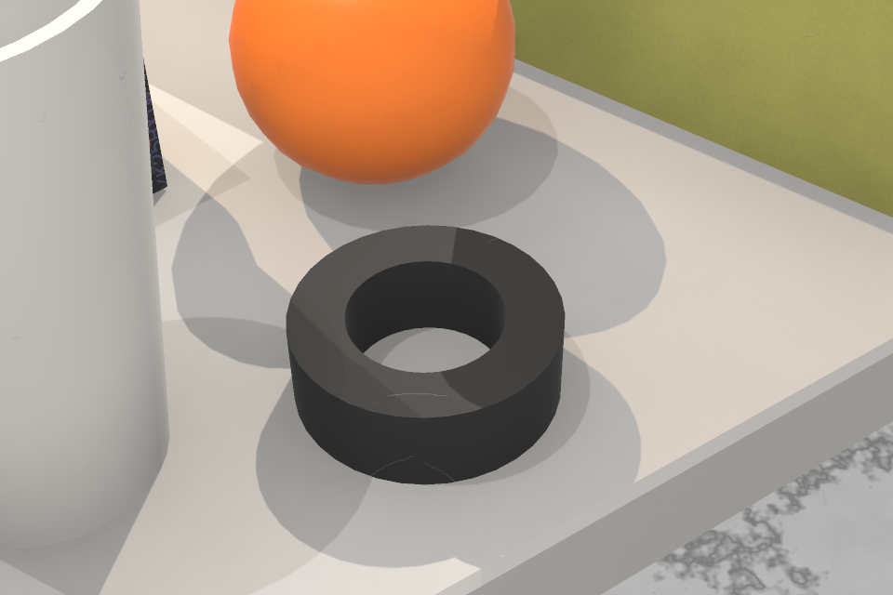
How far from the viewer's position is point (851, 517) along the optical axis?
1336 millimetres

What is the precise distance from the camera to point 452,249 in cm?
29.4

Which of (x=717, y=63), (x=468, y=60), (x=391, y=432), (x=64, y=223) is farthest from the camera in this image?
(x=717, y=63)

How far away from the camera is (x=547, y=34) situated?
36.8cm

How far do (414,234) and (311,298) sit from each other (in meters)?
0.028

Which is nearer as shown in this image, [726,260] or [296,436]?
[296,436]

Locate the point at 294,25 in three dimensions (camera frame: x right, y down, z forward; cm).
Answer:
(-3.2, -5.8, 30.1)

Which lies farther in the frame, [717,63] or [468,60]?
[717,63]

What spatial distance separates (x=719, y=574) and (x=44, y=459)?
43.95 inches

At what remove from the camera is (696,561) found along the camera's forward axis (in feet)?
4.270

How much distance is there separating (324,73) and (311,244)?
0.142ft

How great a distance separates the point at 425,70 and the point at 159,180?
0.250 ft

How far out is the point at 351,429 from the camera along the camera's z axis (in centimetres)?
26.7

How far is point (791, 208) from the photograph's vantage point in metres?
0.332

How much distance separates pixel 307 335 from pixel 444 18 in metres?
0.077

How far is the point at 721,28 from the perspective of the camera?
33.1 centimetres

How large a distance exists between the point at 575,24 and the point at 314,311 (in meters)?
0.122

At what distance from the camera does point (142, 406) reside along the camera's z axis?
10.12 inches

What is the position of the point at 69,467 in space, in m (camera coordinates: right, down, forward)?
(-0.066, 0.030, 0.249)

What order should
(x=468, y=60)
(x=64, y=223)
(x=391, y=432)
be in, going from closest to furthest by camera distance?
1. (x=64, y=223)
2. (x=391, y=432)
3. (x=468, y=60)

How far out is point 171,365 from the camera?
29.7 cm

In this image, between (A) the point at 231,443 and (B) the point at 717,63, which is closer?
(A) the point at 231,443

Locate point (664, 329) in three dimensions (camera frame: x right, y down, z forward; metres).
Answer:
(0.047, 0.007, 0.303)
